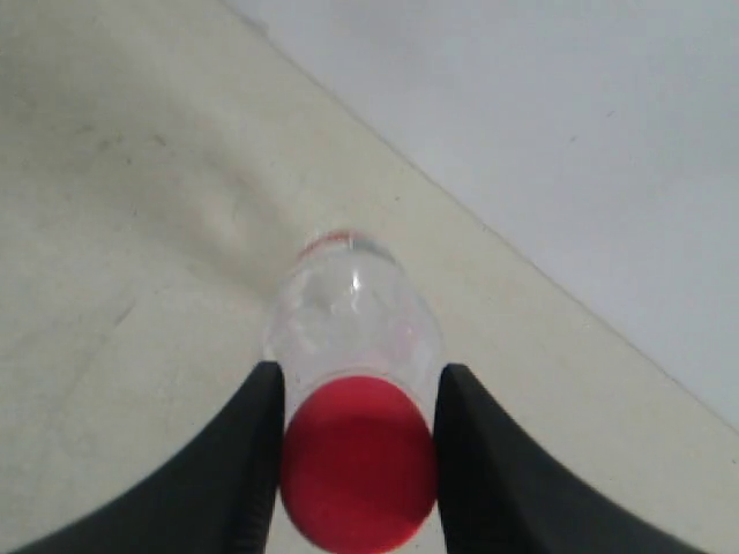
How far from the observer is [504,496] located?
73 millimetres

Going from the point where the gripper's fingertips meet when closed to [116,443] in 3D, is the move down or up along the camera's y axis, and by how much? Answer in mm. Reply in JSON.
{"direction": "down", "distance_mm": 54}

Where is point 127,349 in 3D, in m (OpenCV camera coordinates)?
(-0.117, 0.046, 0.279)

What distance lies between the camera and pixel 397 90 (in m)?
0.371

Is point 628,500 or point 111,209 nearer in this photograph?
point 111,209

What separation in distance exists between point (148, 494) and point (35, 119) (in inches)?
11.72

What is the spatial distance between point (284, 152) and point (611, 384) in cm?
27.5

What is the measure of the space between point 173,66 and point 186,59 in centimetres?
1.1

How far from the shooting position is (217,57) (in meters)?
0.376

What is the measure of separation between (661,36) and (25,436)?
0.340 m

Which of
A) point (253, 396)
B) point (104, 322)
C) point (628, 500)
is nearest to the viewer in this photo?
point (253, 396)

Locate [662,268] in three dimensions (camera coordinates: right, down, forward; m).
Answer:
(0.187, 0.009, 0.364)

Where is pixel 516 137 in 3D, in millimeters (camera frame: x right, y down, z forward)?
(91, -71, 350)

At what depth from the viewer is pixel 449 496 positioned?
0.108 metres

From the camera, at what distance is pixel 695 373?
1.359 feet

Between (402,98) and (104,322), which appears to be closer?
(104,322)

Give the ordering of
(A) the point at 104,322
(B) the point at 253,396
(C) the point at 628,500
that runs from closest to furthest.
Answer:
1. (B) the point at 253,396
2. (A) the point at 104,322
3. (C) the point at 628,500

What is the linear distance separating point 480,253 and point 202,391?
211 millimetres

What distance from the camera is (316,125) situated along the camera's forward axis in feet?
1.274

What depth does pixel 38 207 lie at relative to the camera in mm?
289

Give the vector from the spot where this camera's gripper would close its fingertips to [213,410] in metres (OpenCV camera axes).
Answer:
(-0.076, 0.046, 0.163)

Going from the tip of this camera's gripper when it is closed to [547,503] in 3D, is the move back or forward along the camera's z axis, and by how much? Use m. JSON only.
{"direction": "back", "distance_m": 0.050}

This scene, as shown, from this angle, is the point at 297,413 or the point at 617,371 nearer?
the point at 297,413

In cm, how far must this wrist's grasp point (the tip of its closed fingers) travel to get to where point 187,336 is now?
19.6

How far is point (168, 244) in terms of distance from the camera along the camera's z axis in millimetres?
309

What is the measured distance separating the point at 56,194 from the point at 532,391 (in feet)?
0.990

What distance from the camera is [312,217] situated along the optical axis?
35.5 cm
